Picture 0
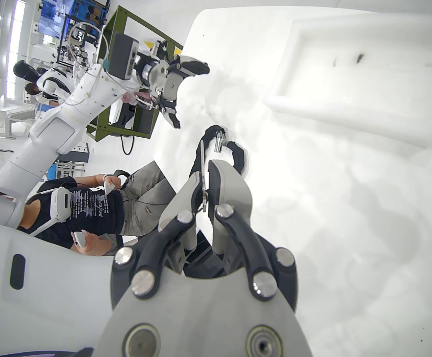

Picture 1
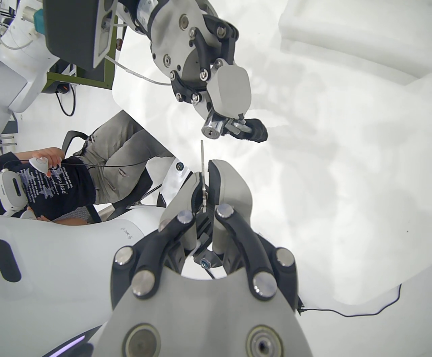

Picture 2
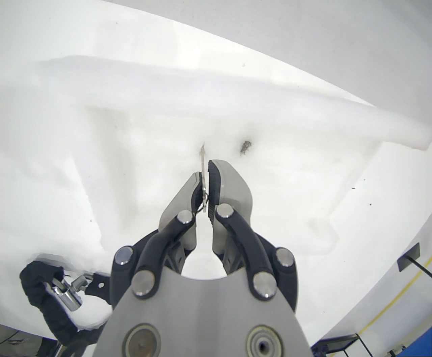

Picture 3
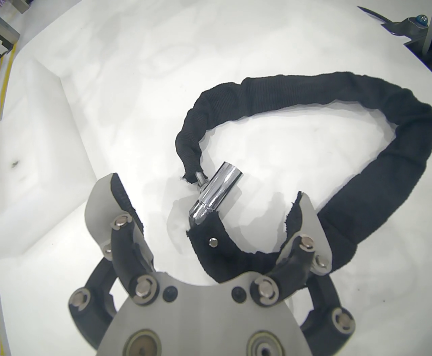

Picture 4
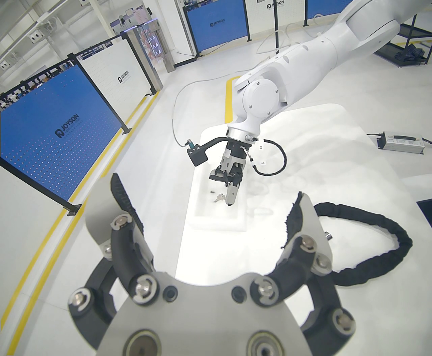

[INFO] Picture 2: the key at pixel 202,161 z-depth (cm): 17.1
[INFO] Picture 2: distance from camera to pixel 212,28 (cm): 13.6
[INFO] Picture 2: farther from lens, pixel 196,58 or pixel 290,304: pixel 196,58
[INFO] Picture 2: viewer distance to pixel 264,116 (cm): 16.0
